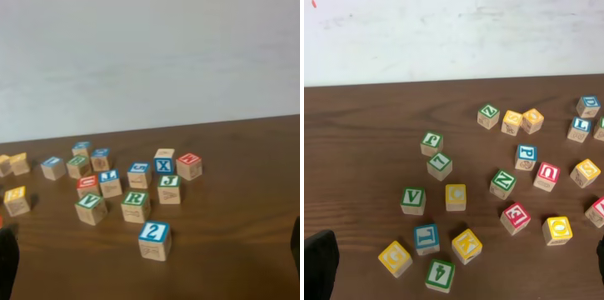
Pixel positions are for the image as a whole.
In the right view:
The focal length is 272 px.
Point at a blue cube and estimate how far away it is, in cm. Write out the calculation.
Pixel: (426, 238)
Opposite edges: (424, 225), (428, 253)
Apparent size = √((428 − 424)² + (253 − 225)²) = 28 px
Physical size ≈ 3.7 cm
Depth = focal length × physical size ÷ apparent size = 272 × 3.7 ÷ 28 = 35.9 cm
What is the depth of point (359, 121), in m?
0.512
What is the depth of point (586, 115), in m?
0.530
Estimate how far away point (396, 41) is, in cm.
50.8
